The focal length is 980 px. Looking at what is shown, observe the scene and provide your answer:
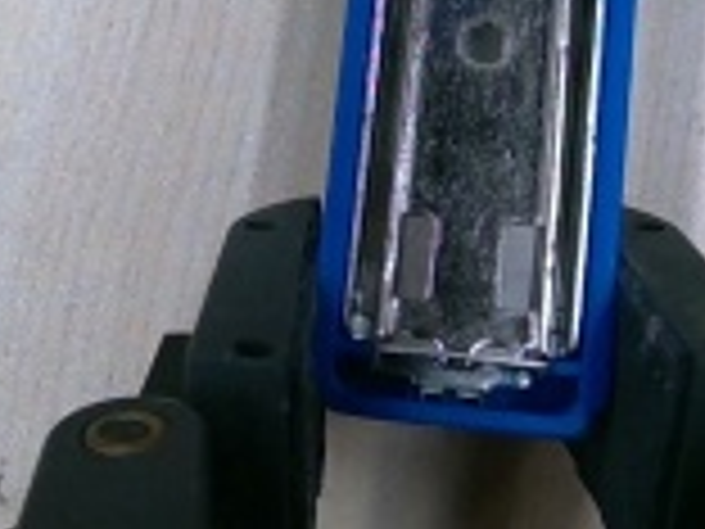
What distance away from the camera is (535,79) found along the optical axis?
0.091 meters

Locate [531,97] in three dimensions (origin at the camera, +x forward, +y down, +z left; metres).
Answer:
(0.091, -0.016, -0.017)

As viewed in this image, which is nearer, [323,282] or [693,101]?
[323,282]

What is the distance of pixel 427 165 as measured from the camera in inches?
3.60

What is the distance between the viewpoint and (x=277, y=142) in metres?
0.119

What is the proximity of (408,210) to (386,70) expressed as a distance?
14 mm

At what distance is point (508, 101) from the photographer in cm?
9.1

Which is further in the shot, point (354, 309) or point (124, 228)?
point (124, 228)

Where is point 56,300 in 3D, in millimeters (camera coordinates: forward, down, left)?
(118, 4, 35)

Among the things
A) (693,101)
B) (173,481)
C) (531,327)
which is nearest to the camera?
(173,481)

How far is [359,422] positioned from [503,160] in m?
0.039

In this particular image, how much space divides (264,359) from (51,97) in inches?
2.45

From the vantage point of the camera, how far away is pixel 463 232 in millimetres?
90

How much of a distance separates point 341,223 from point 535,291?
0.062ft

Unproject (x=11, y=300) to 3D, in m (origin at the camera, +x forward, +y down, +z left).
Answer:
(0.119, 0.004, 0.041)

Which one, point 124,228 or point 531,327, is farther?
point 124,228

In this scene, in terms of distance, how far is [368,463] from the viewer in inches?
4.47

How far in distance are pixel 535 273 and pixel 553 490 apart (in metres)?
0.035

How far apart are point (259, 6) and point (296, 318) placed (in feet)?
0.183

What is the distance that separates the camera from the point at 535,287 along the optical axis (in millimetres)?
89

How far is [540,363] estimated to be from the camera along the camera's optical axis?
0.288ft

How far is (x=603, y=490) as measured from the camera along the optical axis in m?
0.090

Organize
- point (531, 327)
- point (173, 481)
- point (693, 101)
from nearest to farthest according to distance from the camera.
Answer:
point (173, 481) < point (531, 327) < point (693, 101)
